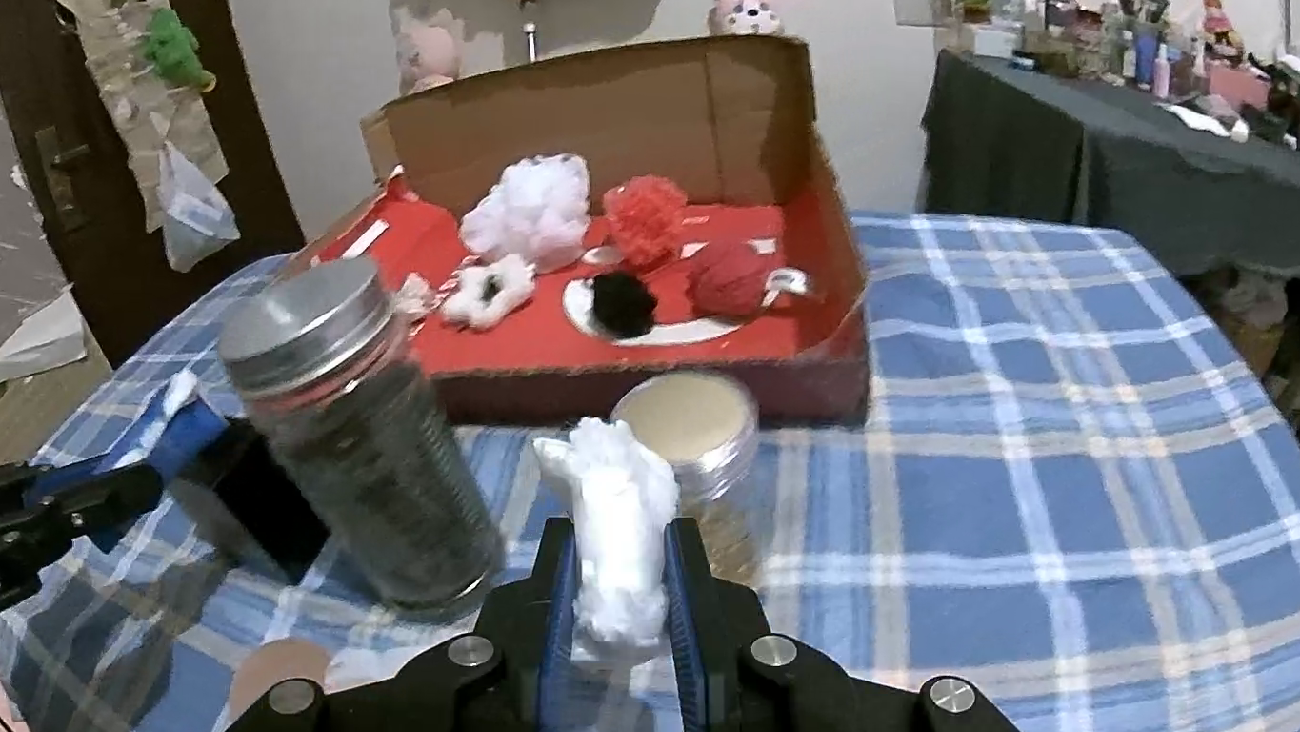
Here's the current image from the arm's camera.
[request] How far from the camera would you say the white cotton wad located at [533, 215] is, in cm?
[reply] 37.5 centimetres from the camera.
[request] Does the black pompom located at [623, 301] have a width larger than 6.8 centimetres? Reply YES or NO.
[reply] NO
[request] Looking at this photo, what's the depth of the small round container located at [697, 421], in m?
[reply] It's roughly 0.155 metres from the lens.
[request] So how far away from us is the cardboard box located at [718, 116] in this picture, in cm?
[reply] Maybe 40.6 centimetres.
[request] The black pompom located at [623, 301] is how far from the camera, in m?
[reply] It's roughly 0.317 metres from the lens.
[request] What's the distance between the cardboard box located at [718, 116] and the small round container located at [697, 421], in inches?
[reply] That's roughly 13.1 inches.
